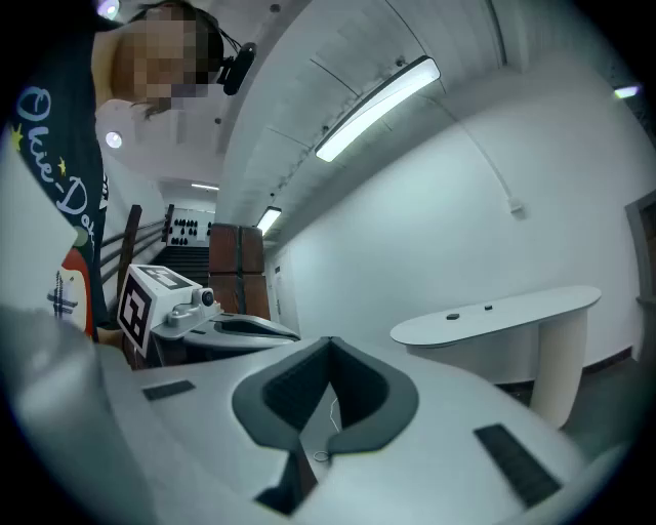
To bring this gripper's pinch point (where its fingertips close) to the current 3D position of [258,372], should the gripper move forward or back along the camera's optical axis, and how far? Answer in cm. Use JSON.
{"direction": "back", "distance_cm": 5.3}

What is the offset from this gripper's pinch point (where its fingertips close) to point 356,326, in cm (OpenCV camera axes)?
(29.6, 71.9, 164.2)

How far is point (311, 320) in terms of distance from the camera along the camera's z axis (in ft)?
7.939

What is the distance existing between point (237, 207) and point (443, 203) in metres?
2.784

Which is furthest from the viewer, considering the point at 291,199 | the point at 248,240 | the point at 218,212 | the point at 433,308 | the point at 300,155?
the point at 291,199

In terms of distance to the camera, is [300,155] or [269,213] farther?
[269,213]

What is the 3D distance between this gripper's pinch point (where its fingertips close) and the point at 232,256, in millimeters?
423

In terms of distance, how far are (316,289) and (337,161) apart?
5.989 ft

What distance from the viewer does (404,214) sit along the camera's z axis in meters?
1.344

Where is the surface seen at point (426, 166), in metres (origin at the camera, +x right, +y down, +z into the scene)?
(0.863, -0.861, 1.153)

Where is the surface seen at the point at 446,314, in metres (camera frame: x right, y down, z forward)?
(0.800, 0.370, 0.911)

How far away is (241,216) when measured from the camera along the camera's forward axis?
2547 mm

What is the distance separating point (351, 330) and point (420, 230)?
1.368 m

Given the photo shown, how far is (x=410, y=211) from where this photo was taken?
1297 millimetres

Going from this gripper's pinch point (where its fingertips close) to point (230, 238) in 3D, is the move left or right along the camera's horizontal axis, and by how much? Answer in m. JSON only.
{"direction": "left", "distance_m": 0.301}

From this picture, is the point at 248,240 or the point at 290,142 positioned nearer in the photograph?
the point at 248,240

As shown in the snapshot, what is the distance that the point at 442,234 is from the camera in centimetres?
109.7

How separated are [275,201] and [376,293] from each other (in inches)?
80.61

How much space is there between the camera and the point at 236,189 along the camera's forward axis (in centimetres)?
160.5

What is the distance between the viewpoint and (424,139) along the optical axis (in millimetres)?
1128

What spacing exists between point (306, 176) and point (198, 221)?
5.633 metres

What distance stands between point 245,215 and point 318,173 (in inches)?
60.34

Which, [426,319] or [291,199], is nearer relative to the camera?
[426,319]

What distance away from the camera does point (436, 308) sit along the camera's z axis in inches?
43.90

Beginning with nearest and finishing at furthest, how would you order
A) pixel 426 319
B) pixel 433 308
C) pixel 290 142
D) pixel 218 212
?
pixel 426 319, pixel 433 308, pixel 290 142, pixel 218 212

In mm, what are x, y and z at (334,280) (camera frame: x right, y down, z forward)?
(39, 251, 2031)

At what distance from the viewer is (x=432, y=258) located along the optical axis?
116.1 centimetres
